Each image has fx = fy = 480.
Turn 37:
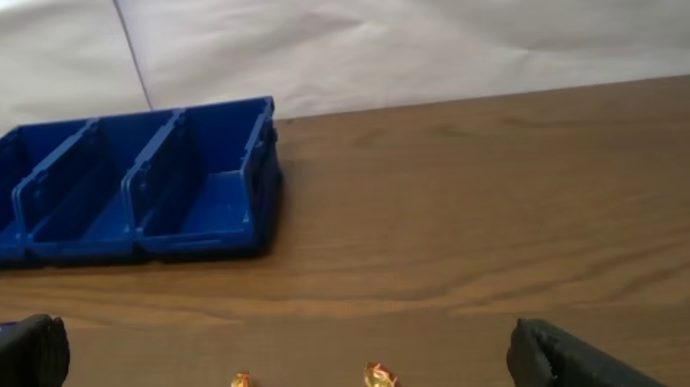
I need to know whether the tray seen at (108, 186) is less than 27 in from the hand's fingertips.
Yes.
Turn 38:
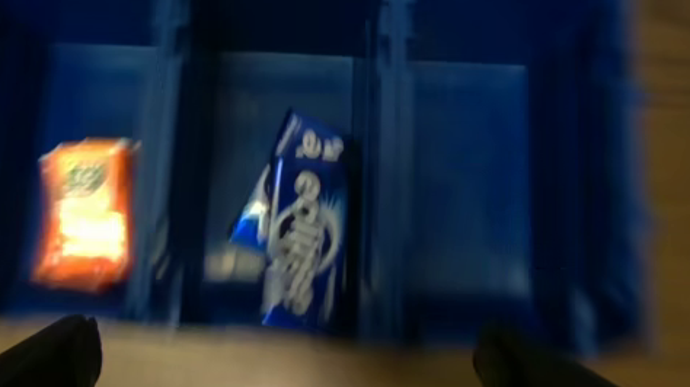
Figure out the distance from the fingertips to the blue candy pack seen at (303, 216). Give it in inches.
5.6 in.
